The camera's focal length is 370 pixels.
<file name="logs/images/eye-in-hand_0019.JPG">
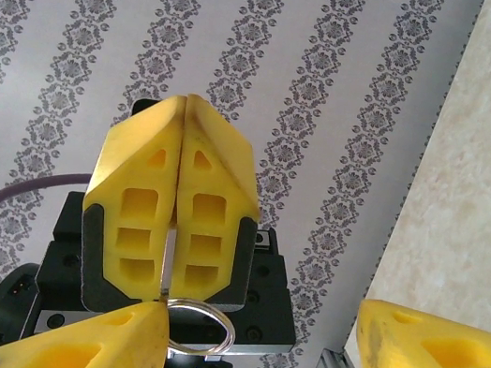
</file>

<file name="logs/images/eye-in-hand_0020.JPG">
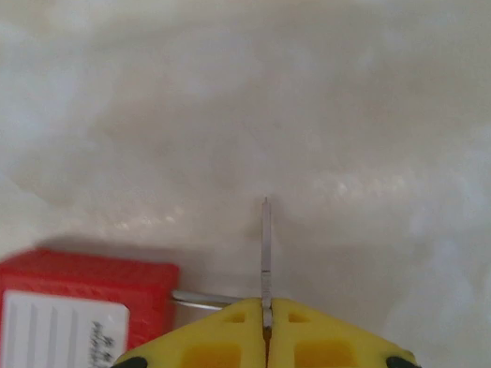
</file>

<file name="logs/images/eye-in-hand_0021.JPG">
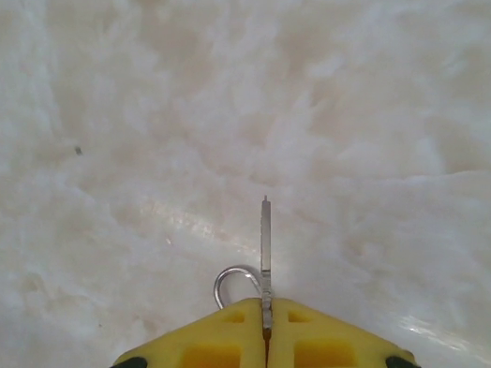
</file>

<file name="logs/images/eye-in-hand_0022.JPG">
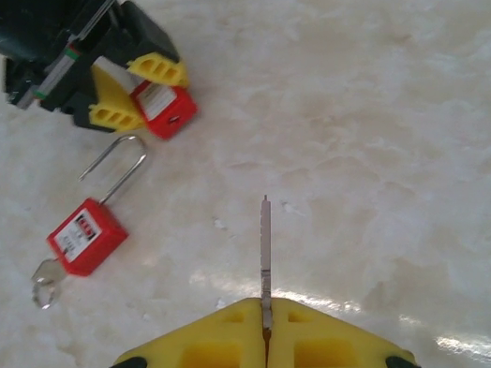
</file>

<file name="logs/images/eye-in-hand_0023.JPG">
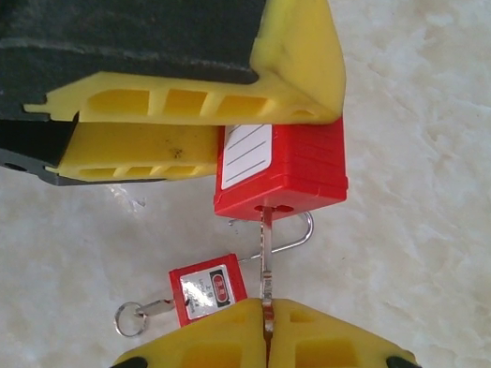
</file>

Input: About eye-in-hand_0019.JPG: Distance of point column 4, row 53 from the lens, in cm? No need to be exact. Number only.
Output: 65
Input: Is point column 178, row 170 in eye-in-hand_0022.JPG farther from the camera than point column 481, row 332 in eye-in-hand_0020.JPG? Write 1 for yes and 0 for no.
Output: 1
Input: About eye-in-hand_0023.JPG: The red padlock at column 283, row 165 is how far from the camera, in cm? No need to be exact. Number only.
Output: 8
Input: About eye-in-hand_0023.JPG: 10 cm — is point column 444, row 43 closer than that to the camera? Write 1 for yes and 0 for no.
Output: 0
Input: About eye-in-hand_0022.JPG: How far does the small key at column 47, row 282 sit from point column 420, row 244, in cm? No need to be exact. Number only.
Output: 27
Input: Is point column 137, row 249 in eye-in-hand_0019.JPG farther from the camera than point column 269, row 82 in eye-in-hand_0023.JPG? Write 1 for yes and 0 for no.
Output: 1
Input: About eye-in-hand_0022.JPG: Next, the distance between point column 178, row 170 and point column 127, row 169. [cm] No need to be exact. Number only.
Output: 5
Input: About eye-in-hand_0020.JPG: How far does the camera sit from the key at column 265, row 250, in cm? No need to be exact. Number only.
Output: 11
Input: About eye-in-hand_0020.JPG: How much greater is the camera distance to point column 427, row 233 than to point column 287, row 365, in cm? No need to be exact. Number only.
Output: 4
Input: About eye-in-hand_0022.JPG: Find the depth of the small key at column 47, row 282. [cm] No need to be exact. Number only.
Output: 29
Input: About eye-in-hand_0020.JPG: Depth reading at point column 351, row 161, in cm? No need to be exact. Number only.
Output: 11
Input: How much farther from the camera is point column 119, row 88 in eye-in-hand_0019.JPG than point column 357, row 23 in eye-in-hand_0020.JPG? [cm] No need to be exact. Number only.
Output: 55
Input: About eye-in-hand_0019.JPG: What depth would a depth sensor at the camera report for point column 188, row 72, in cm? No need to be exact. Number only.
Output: 66
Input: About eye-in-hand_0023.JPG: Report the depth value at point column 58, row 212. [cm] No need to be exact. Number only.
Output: 27
